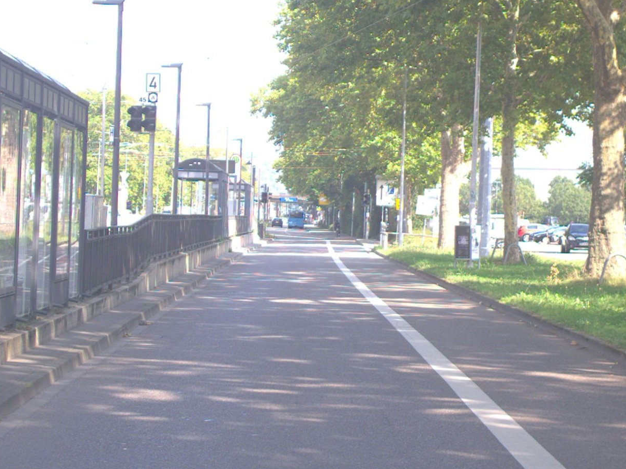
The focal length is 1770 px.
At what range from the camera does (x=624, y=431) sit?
12595 mm

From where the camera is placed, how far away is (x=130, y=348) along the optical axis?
1971 cm

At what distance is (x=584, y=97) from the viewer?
58.6 m

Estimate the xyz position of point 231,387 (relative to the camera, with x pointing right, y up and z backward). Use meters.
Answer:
(-0.71, -1.32, -15.38)

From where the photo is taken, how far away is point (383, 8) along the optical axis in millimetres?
51763

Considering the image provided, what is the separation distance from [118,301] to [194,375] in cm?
806

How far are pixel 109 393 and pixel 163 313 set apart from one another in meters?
11.2

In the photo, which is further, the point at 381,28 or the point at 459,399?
the point at 381,28

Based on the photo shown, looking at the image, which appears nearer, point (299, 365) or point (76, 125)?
point (299, 365)

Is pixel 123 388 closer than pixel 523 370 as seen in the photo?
Yes

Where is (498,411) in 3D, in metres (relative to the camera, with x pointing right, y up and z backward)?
(1.43, -1.36, -13.75)

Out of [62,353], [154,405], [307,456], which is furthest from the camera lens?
[62,353]

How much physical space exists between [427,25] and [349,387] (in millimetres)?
35831

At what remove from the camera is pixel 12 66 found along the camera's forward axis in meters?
16.1

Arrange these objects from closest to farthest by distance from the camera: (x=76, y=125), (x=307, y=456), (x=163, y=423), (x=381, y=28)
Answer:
(x=307, y=456) < (x=163, y=423) < (x=76, y=125) < (x=381, y=28)

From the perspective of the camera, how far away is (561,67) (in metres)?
50.7

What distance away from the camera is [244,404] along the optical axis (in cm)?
1400

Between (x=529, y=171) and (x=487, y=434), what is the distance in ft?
138

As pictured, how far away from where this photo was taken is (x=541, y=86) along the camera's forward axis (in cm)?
4960

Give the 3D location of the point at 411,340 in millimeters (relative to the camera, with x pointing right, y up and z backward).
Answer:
(1163, -1254, -21031)

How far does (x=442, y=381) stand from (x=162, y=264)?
17.3 meters

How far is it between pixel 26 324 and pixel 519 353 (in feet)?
18.0

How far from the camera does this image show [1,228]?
52.9 ft
